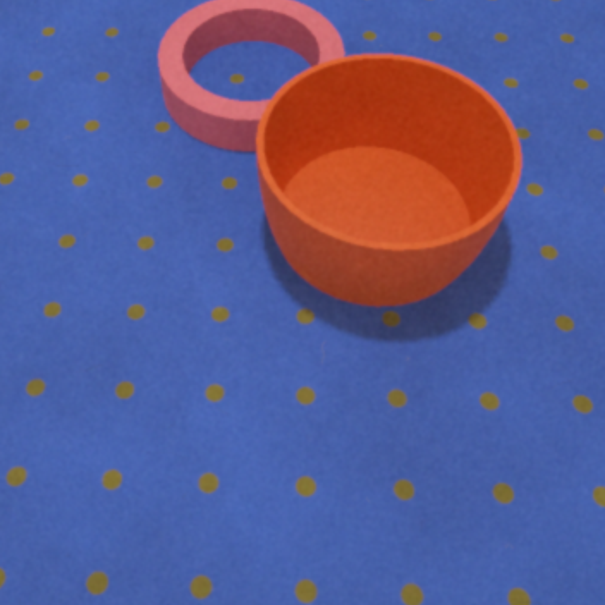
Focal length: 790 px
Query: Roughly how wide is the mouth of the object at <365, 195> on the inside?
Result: 11.0 cm
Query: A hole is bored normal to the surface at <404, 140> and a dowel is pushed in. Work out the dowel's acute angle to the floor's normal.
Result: 76°
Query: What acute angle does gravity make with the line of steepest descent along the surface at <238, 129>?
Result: 0°
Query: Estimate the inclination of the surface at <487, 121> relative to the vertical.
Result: 2°
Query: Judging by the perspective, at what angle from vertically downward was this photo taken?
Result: 31°
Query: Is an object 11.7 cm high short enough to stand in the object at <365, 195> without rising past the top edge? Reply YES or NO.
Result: NO
